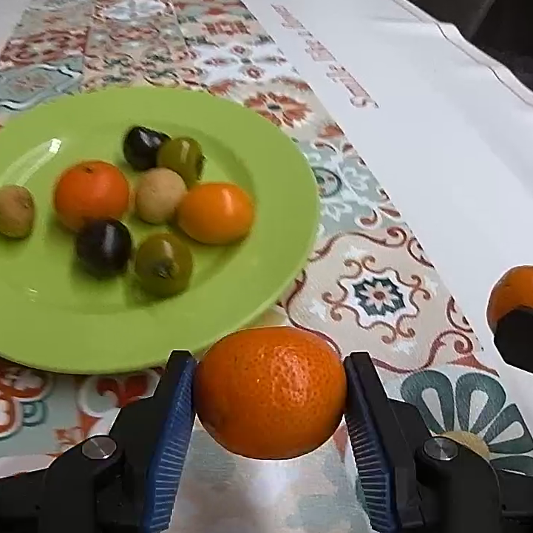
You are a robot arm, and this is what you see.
Question: If I tell someone to run a cable straight from the camera to one object, which needs more cable, the small tan fruit located at column 13, row 208 or the orange located at column 272, row 387?
Answer: the small tan fruit

Question: To make 'the small tan fruit located at column 13, row 208 is ___ the camera than the orange located at column 272, row 387' false, which would you put in the blank, farther from or closer to?
Answer: closer to

Question: When the orange located at column 272, row 387 is pulled away from the small tan fruit located at column 13, row 208, which side of the orange located at column 272, row 387 goes first, right or left?
Answer: right

Question: Suppose the image is mirrored top-to-bottom; is the small tan fruit located at column 13, row 208 then positioned higher in it than the orange located at column 272, row 387?
Answer: no

Question: A crop window is centered on the orange located at column 272, row 387. To re-center it on the small tan fruit located at column 13, row 208, which way should it slide, left or right?
Answer: left

Question: Moving the green plate located at column 21, row 298 away from the photo's centre by pulling: which side is the puller on, left or right?
Answer: left

